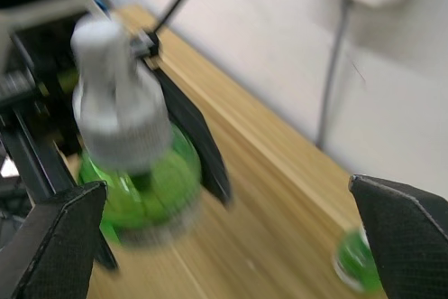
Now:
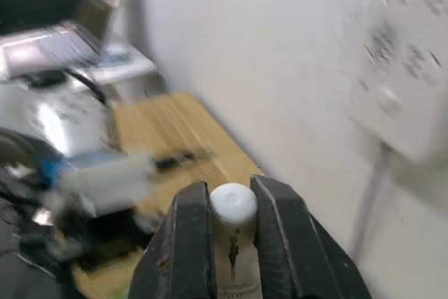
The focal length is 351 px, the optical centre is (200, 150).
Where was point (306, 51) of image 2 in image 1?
out of view
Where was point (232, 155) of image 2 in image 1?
[190, 60]
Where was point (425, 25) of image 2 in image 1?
out of view
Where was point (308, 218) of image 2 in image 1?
on the gripper
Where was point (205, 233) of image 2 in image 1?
on the gripper
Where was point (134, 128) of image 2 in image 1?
hidden
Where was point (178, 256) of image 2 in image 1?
on the gripper
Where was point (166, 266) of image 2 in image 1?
on the gripper
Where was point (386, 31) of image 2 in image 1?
out of view
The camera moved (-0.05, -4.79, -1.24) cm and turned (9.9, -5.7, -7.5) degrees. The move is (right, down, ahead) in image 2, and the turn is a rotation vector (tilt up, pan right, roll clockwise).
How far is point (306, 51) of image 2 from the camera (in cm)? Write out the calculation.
Same point in image 1: out of view, so can't triangulate
Depth ≈ 37.1 cm
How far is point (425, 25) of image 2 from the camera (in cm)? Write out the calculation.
Same point in image 1: out of view, so can't triangulate
Depth ≈ 20.3 cm
